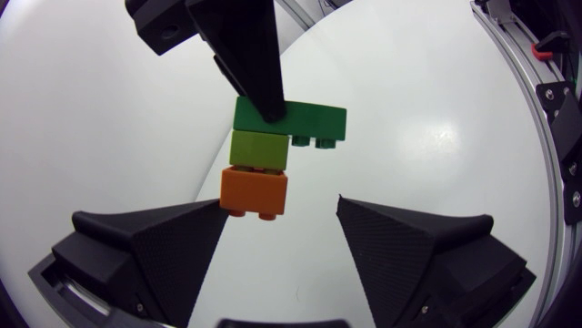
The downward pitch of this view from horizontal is 36°.
